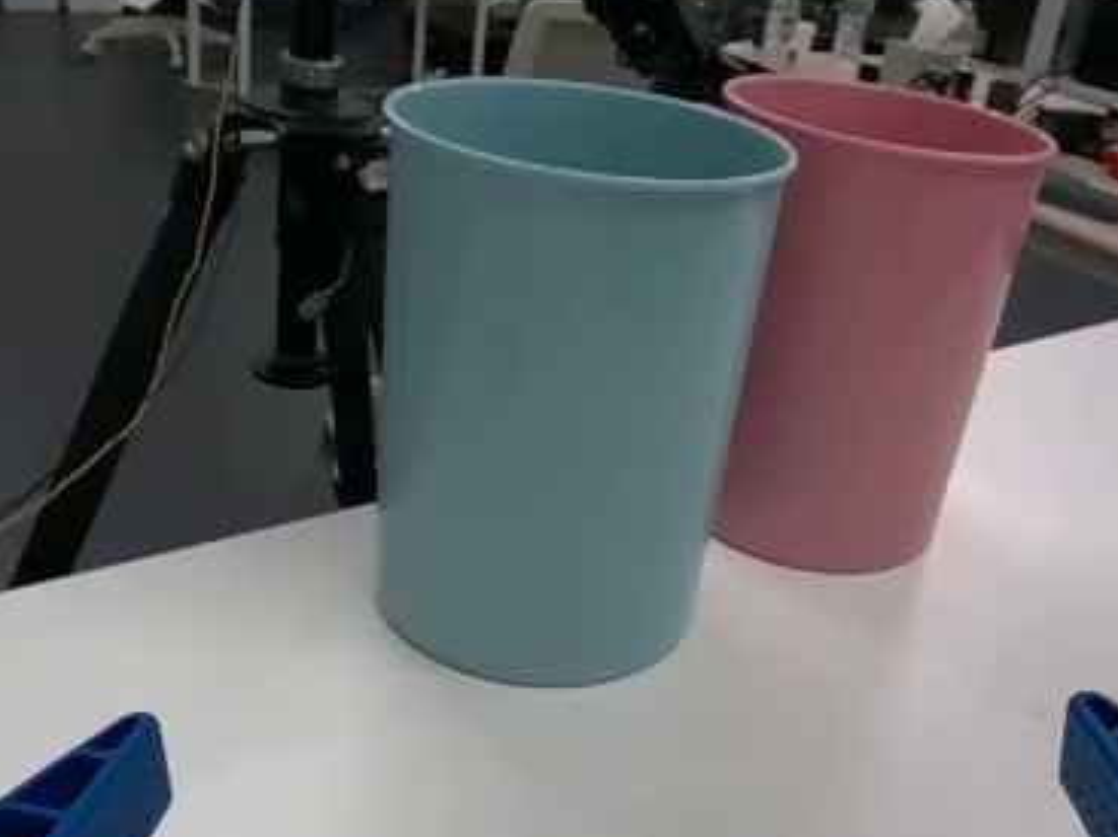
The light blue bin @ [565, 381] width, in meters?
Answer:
That'd be about 0.14 m.
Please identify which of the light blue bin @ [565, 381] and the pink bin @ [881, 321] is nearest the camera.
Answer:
Should be the light blue bin.
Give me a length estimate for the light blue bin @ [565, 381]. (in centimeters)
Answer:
Looks like 27 cm.
